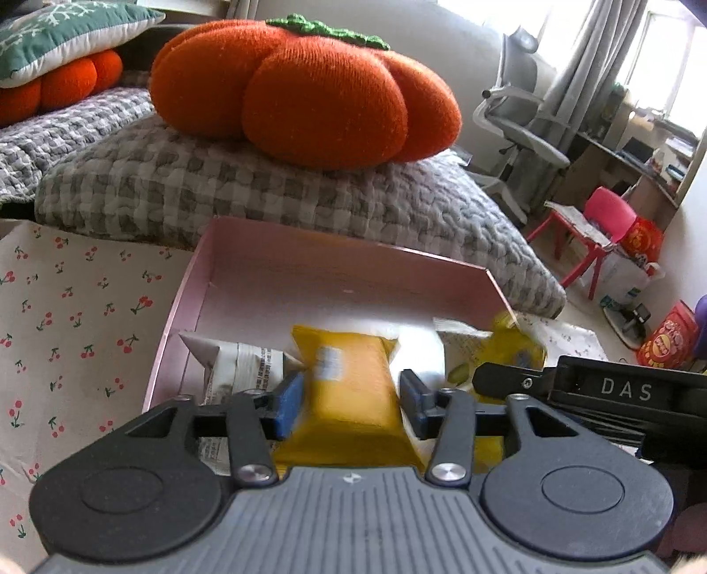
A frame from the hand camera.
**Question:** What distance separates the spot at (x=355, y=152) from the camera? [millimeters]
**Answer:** From the lens, the spot at (x=355, y=152) is about 252 mm away.

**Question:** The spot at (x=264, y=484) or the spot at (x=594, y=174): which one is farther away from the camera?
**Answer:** Of the pair the spot at (x=264, y=484) and the spot at (x=594, y=174), the one farther out is the spot at (x=594, y=174).

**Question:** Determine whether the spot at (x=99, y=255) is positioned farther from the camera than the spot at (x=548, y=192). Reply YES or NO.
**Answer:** NO

